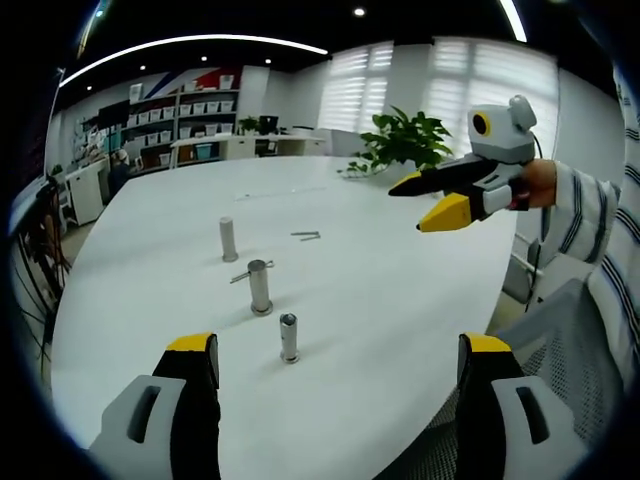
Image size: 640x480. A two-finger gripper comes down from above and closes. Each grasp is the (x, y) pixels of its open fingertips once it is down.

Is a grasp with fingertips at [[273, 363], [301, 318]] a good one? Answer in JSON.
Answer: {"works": true}

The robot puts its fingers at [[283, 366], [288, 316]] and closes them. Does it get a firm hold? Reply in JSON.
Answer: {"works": true}

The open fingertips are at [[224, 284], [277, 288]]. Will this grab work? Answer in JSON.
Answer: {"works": true}

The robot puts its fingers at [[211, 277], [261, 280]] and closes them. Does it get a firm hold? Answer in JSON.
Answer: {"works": false, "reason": "finger_hits_object"}

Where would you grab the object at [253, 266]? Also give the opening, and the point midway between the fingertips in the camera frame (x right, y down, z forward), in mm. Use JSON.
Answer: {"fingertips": [[225, 303], [276, 273]], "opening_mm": 73, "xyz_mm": [-88, 47, 212]}

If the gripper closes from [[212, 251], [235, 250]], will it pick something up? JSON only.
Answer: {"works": false, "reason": "misses"}

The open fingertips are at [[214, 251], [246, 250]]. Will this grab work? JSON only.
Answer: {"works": false, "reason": "misses"}

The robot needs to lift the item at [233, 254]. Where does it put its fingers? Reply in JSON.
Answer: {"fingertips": [[214, 240], [241, 236]]}

